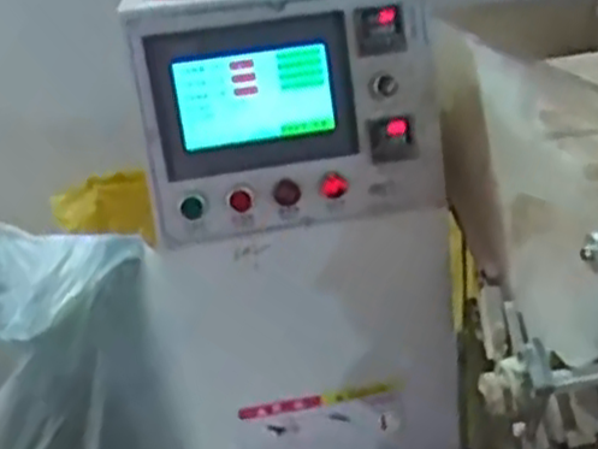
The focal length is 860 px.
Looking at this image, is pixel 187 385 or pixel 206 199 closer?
pixel 206 199

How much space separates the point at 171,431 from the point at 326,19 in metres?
0.552

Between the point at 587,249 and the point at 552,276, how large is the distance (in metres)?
0.082

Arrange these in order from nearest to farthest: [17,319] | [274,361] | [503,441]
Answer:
1. [503,441]
2. [274,361]
3. [17,319]

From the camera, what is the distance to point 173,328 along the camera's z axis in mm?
1060

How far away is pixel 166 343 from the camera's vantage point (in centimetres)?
107.3

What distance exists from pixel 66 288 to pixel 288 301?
1.151 ft

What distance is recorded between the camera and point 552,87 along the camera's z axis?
2.356 ft

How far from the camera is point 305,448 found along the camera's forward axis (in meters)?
1.025

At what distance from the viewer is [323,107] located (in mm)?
889

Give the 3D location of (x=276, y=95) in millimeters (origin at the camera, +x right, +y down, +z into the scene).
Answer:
(-23, -131, 877)

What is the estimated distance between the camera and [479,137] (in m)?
0.888

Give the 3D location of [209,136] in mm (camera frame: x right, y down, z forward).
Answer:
(-90, -89, 878)

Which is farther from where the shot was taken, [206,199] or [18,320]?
[18,320]

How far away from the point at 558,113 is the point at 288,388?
1.583ft

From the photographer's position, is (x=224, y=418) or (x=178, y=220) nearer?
(x=178, y=220)

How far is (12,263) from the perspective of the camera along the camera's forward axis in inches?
45.44

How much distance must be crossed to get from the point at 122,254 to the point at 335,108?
415 millimetres

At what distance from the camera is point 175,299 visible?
1059 mm

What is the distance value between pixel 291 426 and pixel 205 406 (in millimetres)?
115

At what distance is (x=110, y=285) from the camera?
3.774 ft

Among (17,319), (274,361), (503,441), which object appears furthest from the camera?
(17,319)

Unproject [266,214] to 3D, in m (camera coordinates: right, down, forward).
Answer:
(-0.034, -0.010, 0.904)
